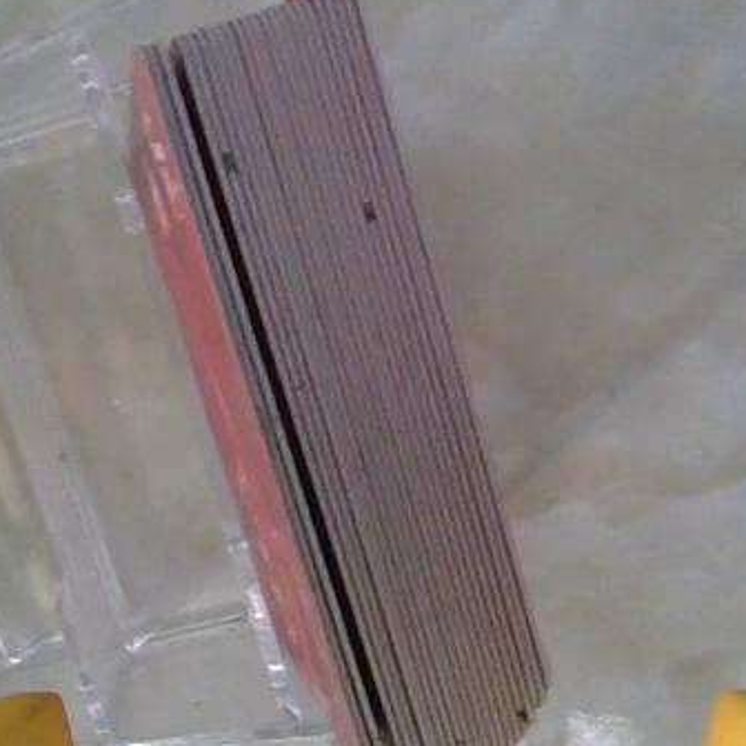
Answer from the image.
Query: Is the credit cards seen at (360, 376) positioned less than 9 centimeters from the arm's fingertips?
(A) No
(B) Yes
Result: (B)
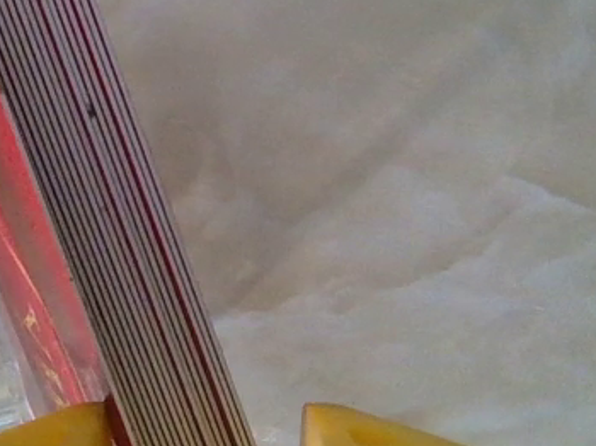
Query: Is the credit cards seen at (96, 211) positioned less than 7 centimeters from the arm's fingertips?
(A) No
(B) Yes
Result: (B)
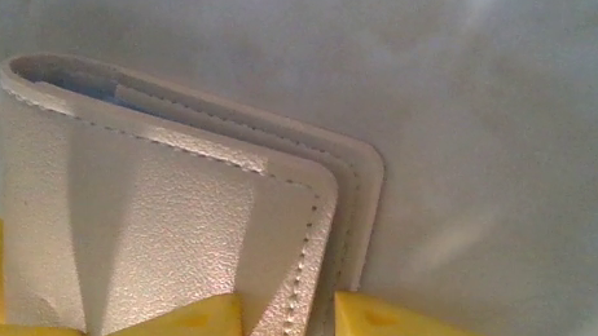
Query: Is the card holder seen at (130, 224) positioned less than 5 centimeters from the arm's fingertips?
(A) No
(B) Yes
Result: (B)
